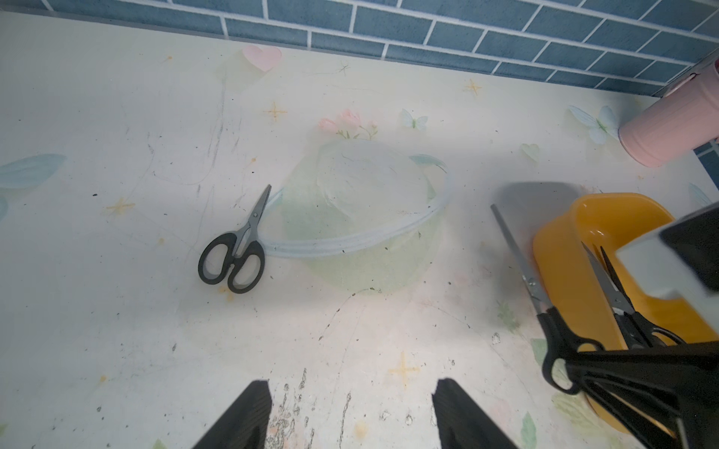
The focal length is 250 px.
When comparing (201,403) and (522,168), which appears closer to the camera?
(201,403)

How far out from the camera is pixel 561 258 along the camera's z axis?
275 millimetres

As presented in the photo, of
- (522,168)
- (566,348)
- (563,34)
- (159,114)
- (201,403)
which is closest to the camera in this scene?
(566,348)

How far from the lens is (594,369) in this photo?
0.16m

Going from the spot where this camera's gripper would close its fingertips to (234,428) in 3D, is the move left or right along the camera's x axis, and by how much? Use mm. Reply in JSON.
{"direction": "left", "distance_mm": 32}

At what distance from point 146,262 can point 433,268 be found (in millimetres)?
292

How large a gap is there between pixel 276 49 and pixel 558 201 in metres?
0.46

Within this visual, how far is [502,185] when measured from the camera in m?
0.35

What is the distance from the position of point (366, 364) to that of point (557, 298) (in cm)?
22.7

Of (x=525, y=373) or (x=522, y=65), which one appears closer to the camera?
(x=525, y=373)

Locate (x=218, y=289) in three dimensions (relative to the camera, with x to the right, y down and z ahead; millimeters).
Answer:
(-127, 45, 239)

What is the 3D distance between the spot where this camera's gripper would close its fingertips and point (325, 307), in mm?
160

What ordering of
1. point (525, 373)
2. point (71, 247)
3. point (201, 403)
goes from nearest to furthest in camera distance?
point (201, 403), point (71, 247), point (525, 373)

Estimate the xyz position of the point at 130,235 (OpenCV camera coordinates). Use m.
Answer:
(-0.212, -0.003, 0.241)

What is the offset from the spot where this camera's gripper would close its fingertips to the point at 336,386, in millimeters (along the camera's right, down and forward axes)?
(-14, 76, 136)

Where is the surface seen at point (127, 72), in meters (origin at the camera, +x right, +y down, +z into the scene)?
(-0.270, -0.188, 0.303)

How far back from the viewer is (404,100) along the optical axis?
1.231 ft

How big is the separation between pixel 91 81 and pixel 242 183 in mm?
211

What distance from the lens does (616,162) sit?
425 millimetres

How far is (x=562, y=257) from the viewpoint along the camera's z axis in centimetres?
27.3

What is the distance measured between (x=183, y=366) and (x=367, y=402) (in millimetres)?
163

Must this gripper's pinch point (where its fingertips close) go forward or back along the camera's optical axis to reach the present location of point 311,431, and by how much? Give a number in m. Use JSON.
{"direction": "forward", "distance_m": 0.120}

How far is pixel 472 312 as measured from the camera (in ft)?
0.92

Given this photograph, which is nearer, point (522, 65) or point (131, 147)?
point (131, 147)

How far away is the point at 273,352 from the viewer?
230 mm

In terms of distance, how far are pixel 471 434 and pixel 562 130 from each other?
21.10 inches

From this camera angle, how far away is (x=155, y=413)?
0.656ft
